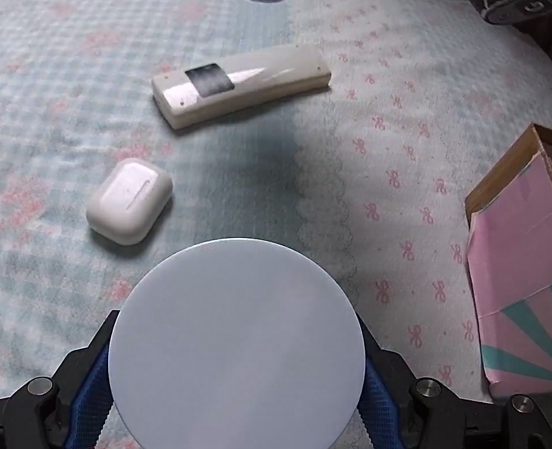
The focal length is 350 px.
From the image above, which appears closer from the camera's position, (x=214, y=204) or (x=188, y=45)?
(x=214, y=204)

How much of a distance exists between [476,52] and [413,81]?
0.20m

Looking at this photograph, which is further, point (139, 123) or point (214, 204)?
point (139, 123)

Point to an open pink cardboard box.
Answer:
[539, 276]

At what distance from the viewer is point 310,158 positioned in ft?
0.88

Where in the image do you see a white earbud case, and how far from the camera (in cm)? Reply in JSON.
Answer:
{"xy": [129, 203], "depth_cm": 20.3}

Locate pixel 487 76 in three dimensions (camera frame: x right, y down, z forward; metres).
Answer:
(0.295, -0.199, 0.391)

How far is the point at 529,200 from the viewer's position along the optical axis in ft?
0.63

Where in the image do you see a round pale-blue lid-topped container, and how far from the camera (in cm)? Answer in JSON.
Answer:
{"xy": [235, 363], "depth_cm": 8.1}

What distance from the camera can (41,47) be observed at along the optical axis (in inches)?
10.98

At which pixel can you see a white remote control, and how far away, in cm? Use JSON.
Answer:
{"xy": [240, 85], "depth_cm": 26.9}

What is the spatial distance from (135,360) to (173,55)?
29.9 centimetres

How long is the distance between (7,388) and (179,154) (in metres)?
0.20

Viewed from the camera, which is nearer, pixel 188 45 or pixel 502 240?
pixel 502 240

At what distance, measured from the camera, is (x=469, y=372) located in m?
0.21

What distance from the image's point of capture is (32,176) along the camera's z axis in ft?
0.70

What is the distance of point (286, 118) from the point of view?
11.09 inches

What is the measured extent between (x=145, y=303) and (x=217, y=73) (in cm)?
23.8

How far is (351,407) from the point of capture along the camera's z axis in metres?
0.08

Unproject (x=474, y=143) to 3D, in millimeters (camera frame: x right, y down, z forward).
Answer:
(203, -81, 312)

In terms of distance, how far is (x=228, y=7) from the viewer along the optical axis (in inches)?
13.86
